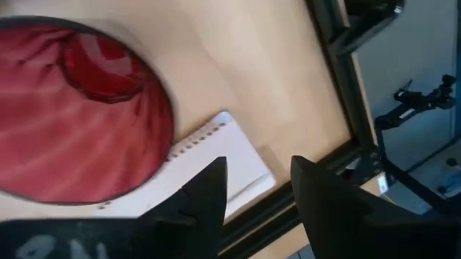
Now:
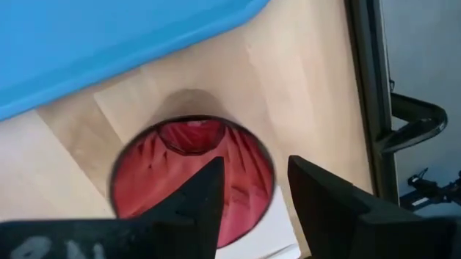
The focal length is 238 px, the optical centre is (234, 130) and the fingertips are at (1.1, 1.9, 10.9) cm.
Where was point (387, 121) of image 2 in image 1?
[339, 18]
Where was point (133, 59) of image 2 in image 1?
out of view
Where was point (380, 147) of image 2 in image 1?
[335, 50]
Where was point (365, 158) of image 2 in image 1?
[325, 71]
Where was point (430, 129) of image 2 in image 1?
[387, 15]
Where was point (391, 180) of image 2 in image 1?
[354, 86]
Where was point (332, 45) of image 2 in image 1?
out of view
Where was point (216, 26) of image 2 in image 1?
out of view
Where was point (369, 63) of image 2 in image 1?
out of view
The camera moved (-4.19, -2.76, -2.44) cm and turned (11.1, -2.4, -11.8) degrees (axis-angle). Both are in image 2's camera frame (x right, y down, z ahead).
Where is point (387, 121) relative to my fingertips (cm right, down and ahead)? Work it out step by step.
Same point in image 1: (339, 18)
Lens distortion: small
With the camera's turn undone = (339, 18) rotated by (-11.1, 2.4, 11.8) degrees = (360, 91)
Parallax in y = 91 − 121 = -30 px
Pixels from centre = 91 − 130 = -39 px
Depth = (focal length × move down − pixels from centre × move ahead) / parallax = (238 × (-2.76) − (-39) × (-2.44)) / (-30) = (-656.88 − 95.16) / (-30) = -752.04 / (-30) = 25.1 cm
Right of the camera ≈ 16.4 cm
Down from the camera ≈ -1.0 cm
Offset = (right, down, depth) − fingertips = (16.4, -1.0, 25.1) − (1.1, 1.9, 10.9) = (15.3, -2.9, 14.2) cm
Would the fingertips close on that exact spot? no
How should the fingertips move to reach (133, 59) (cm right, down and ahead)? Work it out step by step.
Same point in image 1: out of view, so can't triangulate
Estimated depth ≈ 17.2 cm
Right of the camera = (x − centre x) × depth / focal length = (133 − 234) × 17.2 / 238 = -7.3 cm
Down from the camera = (y − centre y) × depth / focal length = (59 − 130) × 17.2 / 238 = -5.1 cm
Offset = (right, down, depth) − fingertips = (-7.3, -5.1, 17.2) − (1.1, 1.9, 10.9) = (-8.4, -7.0, 6.3) cm
Would the fingertips close on that exact spot? no
